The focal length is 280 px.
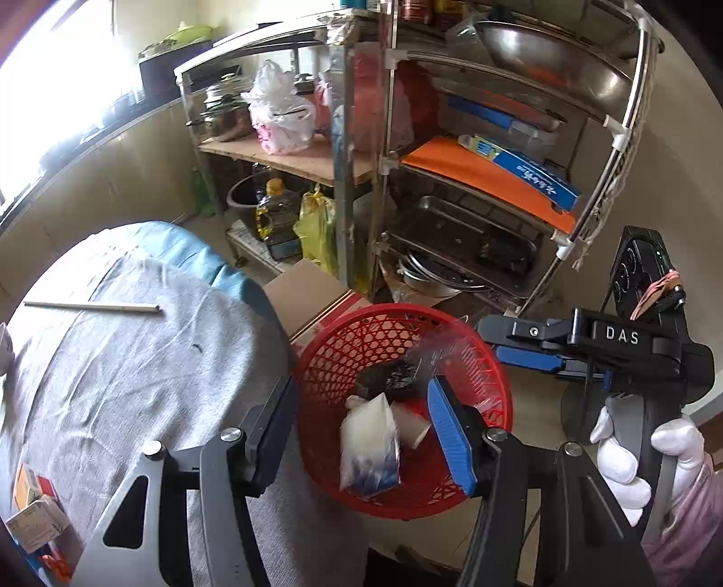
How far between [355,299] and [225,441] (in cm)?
44.9

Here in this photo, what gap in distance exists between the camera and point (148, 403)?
199 millimetres

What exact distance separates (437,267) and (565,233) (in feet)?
0.826

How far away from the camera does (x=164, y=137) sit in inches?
35.70

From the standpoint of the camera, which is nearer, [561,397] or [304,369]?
[304,369]

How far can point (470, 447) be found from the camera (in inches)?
2.74

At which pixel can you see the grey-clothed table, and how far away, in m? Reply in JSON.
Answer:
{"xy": [149, 361], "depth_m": 0.225}

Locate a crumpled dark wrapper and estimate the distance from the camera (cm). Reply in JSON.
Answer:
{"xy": [388, 377], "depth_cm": 34.1}

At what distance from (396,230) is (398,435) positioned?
38.5cm

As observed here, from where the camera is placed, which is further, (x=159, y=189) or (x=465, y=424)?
(x=159, y=189)

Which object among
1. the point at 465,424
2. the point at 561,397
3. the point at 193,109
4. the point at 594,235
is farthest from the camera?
the point at 561,397

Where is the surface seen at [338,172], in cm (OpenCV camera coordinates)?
(-3.8, -23.1, 42.3)

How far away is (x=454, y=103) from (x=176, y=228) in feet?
1.903

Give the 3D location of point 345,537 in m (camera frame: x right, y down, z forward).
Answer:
(-0.014, 0.198, 0.183)

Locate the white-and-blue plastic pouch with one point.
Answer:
(368,446)

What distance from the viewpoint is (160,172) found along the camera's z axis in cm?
100.4

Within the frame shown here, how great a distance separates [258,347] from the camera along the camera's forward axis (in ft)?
0.744

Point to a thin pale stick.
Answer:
[91, 307]

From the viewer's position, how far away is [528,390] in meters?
0.805

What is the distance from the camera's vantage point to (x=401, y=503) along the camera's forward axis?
21.9cm

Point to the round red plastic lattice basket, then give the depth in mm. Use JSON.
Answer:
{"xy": [478, 356], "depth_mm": 311}

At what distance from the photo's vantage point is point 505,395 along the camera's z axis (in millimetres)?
266
